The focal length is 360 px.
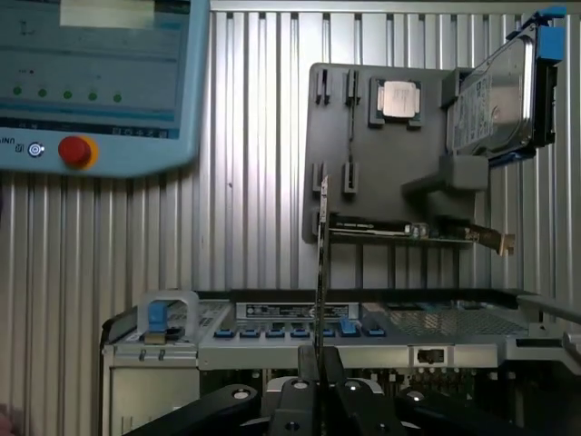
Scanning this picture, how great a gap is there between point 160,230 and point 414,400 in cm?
38.9

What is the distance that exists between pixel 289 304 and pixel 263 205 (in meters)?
0.122

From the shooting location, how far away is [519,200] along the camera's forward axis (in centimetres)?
44.3

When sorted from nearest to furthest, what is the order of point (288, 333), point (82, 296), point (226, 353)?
point (226, 353) → point (288, 333) → point (82, 296)

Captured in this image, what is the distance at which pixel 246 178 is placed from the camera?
1.435ft

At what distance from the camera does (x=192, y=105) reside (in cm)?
40.0

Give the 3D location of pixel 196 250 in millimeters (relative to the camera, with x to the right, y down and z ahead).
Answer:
(-113, 34, 434)

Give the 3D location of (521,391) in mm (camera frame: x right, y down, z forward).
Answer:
(267, 196, 407)

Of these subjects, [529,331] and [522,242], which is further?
[522,242]

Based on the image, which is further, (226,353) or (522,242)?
(522,242)

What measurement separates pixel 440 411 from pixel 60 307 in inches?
18.37

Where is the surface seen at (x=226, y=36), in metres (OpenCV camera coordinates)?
(-0.078, -0.230, 0.440)

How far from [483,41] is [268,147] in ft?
0.993

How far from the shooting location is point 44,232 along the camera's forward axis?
1.416 feet

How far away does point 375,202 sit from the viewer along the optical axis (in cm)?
43.0

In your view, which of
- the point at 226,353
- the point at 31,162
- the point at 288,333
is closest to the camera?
the point at 226,353

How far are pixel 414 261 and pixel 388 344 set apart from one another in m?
0.193

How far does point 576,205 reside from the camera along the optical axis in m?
0.443

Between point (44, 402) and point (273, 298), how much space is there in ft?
1.005

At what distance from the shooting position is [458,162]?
0.294m

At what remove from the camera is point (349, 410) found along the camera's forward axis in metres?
0.093

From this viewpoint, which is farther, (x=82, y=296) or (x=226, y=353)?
(x=82, y=296)

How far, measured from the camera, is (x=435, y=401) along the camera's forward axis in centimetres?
9.8
